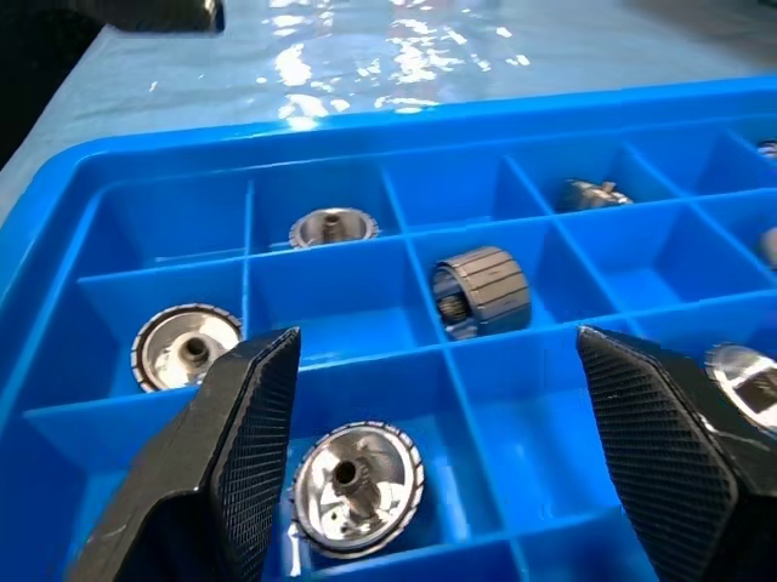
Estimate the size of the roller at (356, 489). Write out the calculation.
Physical size ~ 3.5 cm
Edge pixels: (308, 538), (409, 438)
Size in pixels = sqrt((409 - 308)**2 + (538 - 438)**2) = 142 px
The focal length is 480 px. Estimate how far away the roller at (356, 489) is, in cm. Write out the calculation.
Depth = focal length * physical size / size in pixels = 480 * 3.5 / 142 = 11.8 cm
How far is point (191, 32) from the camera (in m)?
0.092
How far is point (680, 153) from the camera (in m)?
0.211
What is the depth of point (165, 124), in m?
0.318
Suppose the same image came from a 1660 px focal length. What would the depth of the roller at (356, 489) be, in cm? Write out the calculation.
Depth = focal length * physical size / size in pixels = 1660 * 3.5 / 142 = 40.9 cm
